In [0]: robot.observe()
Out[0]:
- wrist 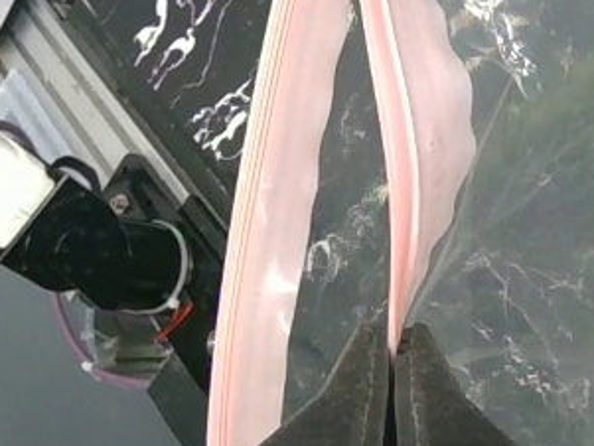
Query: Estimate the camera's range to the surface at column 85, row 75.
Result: 0.733 m.
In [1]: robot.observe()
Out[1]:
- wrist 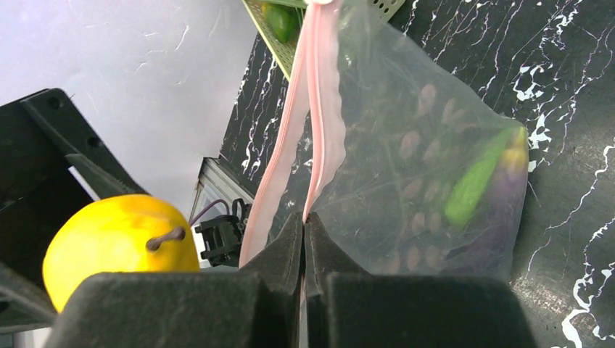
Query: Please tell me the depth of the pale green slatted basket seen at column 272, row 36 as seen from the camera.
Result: 0.577 m.
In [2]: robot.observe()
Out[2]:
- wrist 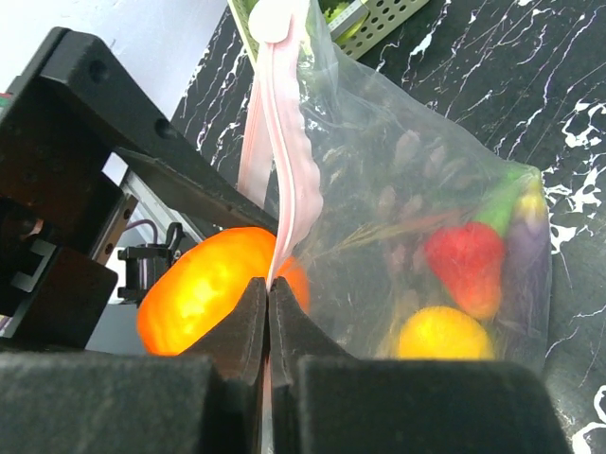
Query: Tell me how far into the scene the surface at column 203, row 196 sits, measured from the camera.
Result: 0.172 m.
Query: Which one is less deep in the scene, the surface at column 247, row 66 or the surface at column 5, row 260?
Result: The surface at column 5, row 260.
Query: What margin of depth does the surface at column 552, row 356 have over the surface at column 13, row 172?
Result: 0.229 m.
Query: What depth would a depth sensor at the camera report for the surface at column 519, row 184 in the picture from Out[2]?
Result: 0.382 m.
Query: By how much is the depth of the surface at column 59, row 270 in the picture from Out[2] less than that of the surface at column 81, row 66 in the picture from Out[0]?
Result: 0.577 m.
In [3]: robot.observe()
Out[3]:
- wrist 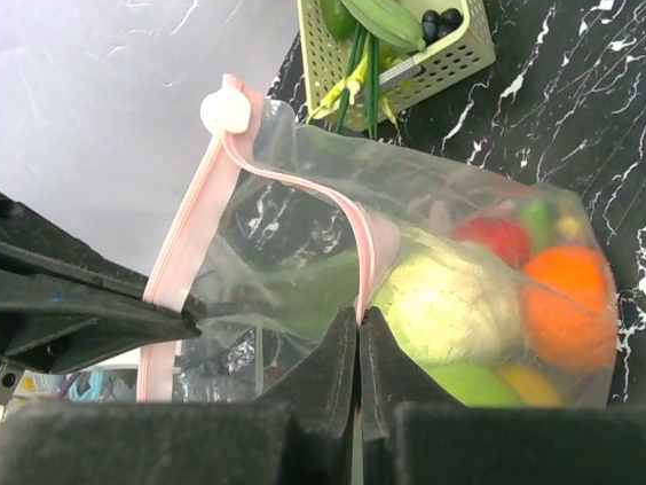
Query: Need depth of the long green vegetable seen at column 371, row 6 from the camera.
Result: 0.500 m.
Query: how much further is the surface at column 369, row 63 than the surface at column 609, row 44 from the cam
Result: 0.083 m.
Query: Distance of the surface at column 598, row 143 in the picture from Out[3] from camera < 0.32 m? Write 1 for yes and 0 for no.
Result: 0
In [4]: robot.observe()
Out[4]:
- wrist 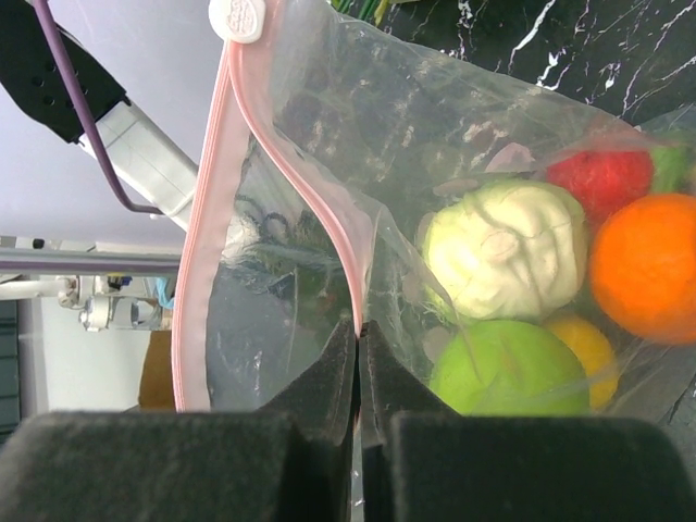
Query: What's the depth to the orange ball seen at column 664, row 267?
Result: 0.237 m.
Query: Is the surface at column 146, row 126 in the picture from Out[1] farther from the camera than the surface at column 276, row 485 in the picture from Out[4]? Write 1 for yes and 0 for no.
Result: 1
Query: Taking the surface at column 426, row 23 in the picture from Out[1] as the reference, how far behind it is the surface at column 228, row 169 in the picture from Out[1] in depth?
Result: 0.329 m.
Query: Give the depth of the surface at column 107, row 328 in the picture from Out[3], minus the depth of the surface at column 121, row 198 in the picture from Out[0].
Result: -0.462 m.
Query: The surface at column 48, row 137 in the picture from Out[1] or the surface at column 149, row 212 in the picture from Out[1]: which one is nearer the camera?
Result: The surface at column 149, row 212 in the picture from Out[1].
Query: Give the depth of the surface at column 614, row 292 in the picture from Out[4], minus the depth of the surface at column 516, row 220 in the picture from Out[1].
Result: -0.094 m.
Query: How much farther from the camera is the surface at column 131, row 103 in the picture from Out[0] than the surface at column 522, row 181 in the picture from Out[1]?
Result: 0.345 m.
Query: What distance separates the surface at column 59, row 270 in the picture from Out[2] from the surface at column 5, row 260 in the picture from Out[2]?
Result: 0.020 m.
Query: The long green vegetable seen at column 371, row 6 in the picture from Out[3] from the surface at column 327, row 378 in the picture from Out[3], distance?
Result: 0.490 m.
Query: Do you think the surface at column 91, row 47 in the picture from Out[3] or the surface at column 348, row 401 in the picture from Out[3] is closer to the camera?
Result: The surface at column 348, row 401 in the picture from Out[3].
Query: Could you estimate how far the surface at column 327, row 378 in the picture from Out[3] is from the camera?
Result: 0.089 m.
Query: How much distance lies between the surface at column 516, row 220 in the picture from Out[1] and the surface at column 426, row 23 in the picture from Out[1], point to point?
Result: 0.291 m.
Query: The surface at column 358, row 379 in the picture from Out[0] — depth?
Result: 0.112 m.
